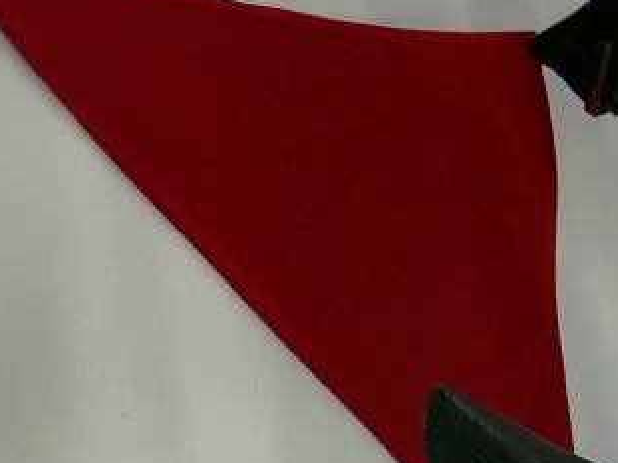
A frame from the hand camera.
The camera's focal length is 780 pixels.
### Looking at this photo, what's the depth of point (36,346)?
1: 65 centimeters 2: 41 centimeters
2: 41 centimeters

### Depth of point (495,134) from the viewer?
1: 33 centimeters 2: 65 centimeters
2: 65 centimeters

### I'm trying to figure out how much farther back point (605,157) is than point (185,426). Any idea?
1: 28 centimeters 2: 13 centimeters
1: 28 centimeters

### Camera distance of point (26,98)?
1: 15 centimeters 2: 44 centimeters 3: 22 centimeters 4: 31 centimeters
2: 44 centimeters

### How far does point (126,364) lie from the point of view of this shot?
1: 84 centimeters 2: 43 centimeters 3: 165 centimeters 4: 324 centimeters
2: 43 centimeters

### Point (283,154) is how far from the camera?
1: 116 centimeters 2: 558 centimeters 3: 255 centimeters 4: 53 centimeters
4: 53 centimeters

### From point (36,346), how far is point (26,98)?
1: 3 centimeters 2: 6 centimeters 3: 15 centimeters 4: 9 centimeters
3: 15 centimeters

